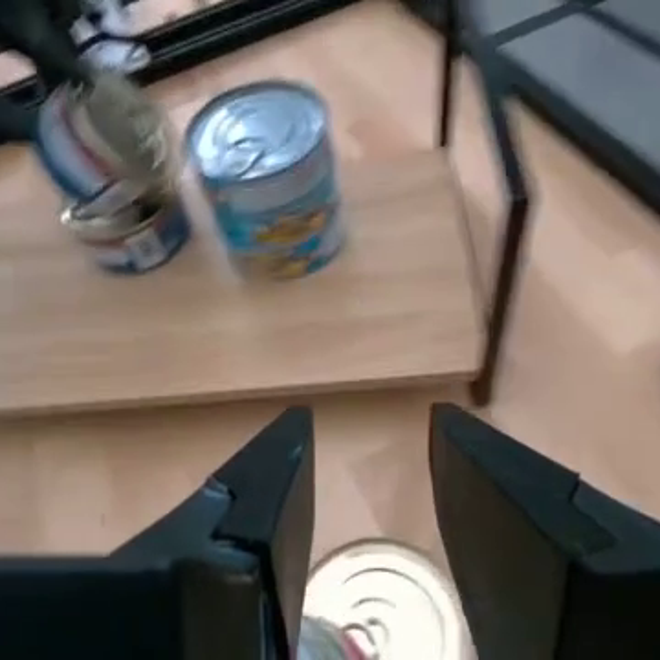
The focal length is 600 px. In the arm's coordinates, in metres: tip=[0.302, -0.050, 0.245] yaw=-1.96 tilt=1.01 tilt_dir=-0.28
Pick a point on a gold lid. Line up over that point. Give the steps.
Gold lid: at (369, 596)
Going straight down, the gripper lands at: (415, 637)
Error right in the image ~ -0.021 m
Error up in the image ~ 0.019 m
Image right, in the arm's axes = (cos(yaw), sin(yaw)) = (cos(-1.96), sin(-1.96)) = (-0.379, -0.925)
Image up, in the arm's axes = (-sin(yaw), cos(yaw)) = (0.925, -0.379)
Move = error right * image right + error up * image up = -0.021 * (-0.379, -0.925) + 0.019 * (0.925, -0.379) = (0.026, 0.012) m
New position = tip + move = (0.302, -0.050) + (0.026, 0.012) = (0.328, -0.038) m
Distance to move = sqrt(0.026**2 + 0.012**2) = 0.029 m
Lined up already (within 0.02 m)? 0.029 >= 0.02, so no
